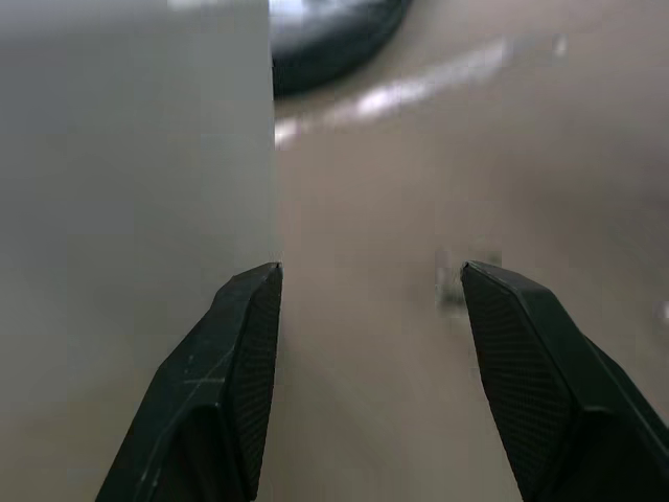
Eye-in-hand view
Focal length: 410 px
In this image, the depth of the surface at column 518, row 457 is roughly 71 mm.
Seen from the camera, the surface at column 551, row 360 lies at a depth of 62 mm.
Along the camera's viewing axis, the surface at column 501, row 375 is 78 mm out.
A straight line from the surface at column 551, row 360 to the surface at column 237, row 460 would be 51 mm long.
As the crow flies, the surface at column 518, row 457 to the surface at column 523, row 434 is 5 mm.
